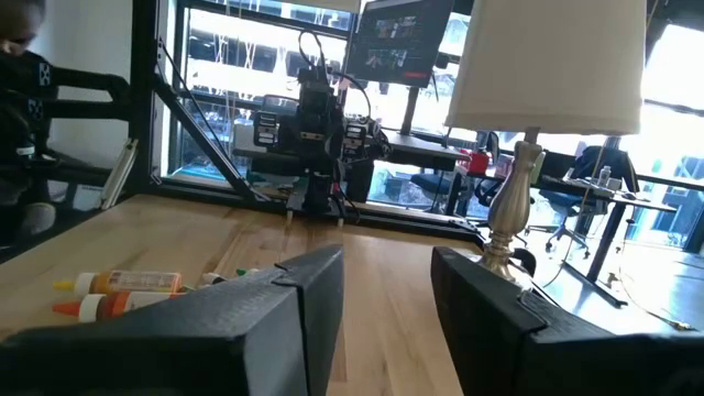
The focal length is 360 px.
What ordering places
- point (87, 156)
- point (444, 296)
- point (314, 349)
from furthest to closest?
point (87, 156)
point (444, 296)
point (314, 349)

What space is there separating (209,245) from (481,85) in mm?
459

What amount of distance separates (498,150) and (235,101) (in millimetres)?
2490

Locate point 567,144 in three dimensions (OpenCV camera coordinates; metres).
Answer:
(1.844, -0.467, 3.155)

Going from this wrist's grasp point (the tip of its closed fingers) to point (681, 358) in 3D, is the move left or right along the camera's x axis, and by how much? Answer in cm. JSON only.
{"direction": "right", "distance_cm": 2.2}

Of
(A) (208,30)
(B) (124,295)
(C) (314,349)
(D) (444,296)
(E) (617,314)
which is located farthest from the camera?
(A) (208,30)

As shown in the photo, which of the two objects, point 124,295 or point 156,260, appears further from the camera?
point 156,260

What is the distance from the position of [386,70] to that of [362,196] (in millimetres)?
526

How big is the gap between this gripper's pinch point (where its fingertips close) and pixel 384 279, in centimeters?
46.6

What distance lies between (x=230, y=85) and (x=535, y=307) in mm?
3815

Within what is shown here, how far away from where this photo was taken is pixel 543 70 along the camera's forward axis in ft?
1.35

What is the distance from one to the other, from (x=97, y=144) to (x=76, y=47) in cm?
199.8

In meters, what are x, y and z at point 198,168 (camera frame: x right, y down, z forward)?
(-0.387, -0.069, 0.859)

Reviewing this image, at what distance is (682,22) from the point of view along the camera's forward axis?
11.195 ft

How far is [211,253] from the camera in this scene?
1.757 feet

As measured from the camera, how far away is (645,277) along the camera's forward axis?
313.8cm

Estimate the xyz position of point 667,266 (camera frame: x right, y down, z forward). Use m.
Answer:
(3.032, 0.686, 3.487)

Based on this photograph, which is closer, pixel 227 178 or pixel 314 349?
pixel 314 349

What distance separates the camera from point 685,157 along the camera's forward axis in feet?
12.21

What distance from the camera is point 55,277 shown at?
16.07 inches

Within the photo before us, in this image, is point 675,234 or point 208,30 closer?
point 208,30

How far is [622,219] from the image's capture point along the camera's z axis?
2.98 meters

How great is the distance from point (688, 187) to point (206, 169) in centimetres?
480.4

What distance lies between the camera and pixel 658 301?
268.7 cm

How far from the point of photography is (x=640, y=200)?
280.6 centimetres

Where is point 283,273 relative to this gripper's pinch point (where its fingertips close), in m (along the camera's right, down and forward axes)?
(-0.028, -0.001, -0.028)

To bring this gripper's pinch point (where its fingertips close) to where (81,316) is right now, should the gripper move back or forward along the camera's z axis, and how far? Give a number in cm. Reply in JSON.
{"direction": "forward", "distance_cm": 22.2}
